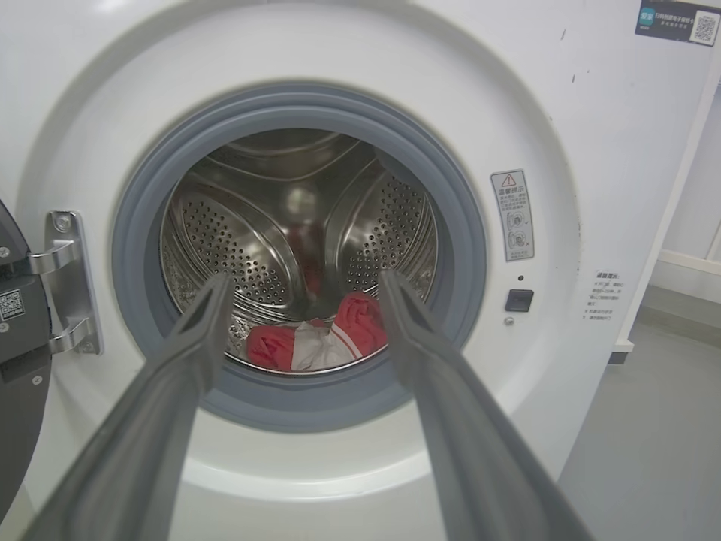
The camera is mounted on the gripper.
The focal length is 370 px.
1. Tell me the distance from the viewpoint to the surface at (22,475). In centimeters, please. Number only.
27.7
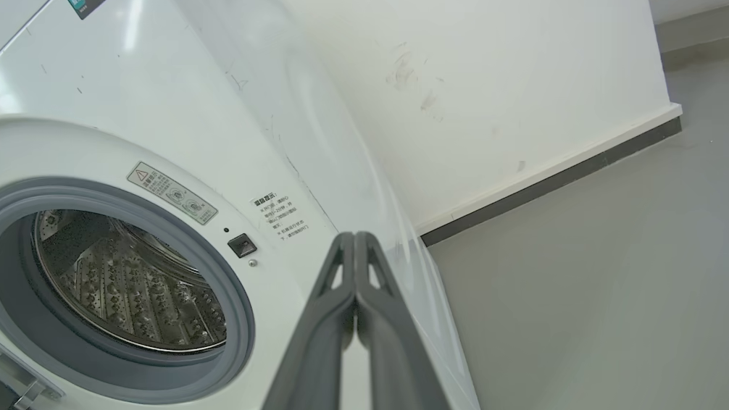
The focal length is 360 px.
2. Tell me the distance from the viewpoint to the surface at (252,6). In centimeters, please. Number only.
44.2
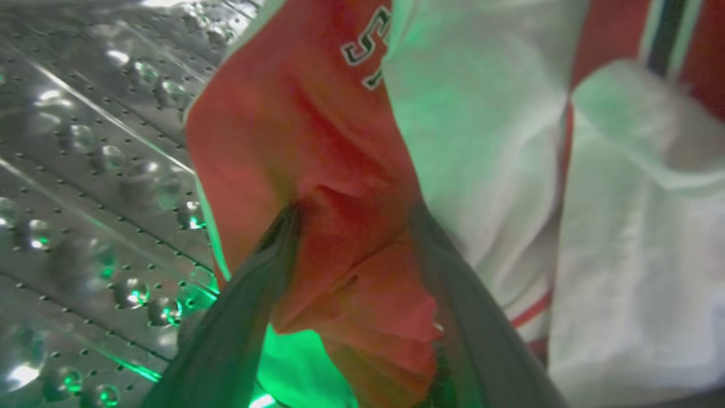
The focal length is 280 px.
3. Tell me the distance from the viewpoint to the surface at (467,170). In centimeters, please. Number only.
9.8
